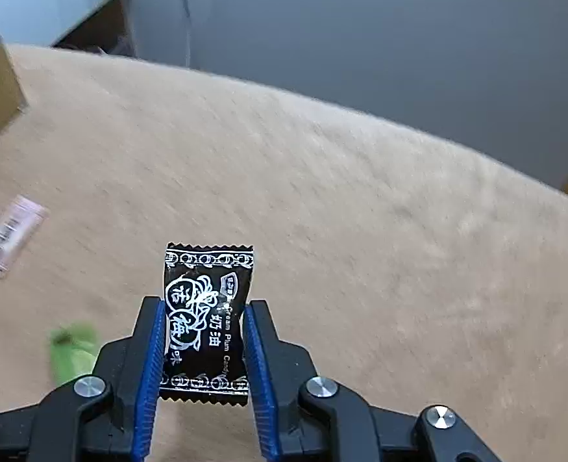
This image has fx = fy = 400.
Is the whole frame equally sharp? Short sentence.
No, the packet and gripper are fairly sharp but the background is blurry.
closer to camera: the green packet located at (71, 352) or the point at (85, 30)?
the green packet located at (71, 352)
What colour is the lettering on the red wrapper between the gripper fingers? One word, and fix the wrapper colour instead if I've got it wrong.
Black
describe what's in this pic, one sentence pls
A gripper with blue-lined fingers is positioned around a small black candy packet with white print above a tan surface, with a blurry green item and a pale pinkish one off to the left.
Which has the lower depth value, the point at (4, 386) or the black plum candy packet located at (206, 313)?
the black plum candy packet located at (206, 313)
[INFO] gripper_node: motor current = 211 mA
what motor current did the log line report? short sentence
The log reported a motor current of 211 mA.
